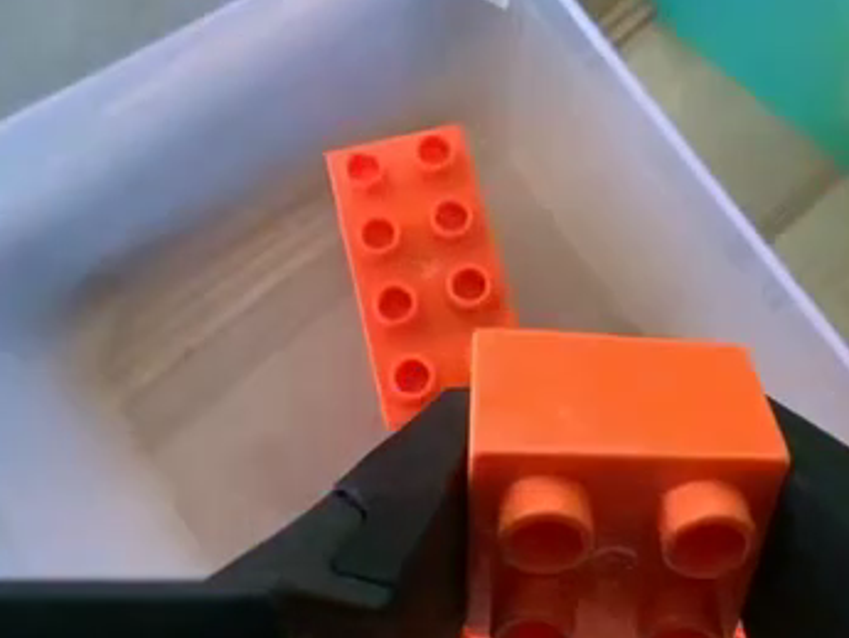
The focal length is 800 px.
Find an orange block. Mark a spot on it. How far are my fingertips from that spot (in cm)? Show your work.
Where the fingertips would meet: at (598, 430), depth ≈ 11.0 cm
Orange block: at (626, 439), depth ≈ 7.9 cm
Forward = object depth - fingertip depth = 7.9 - 11.0 = -3.1 cm
Right of the fingertips ≈ 0.0 cm
Down from the fingertips ≈ -0.4 cm
Total distance = sqrt(forward^2 + right^2 + down^2) = sqrt((-3.1)^2 + 0.0^2 + (-0.4)^2) = 3.1 cm
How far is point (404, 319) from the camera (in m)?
0.163
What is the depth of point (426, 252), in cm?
17.2
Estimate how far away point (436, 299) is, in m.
0.167
